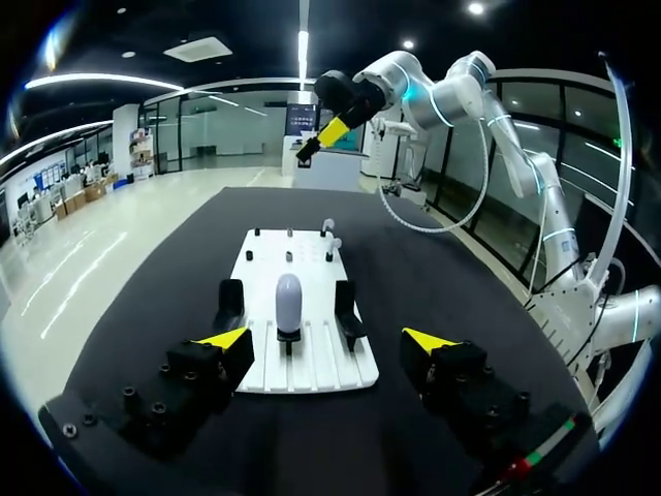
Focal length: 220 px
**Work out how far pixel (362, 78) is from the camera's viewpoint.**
29.6 centimeters

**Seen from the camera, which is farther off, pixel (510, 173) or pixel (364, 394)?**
pixel (510, 173)

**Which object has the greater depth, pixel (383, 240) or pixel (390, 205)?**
pixel (390, 205)

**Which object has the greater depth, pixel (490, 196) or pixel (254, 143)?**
pixel (254, 143)

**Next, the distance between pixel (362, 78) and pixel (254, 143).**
447.0 centimeters

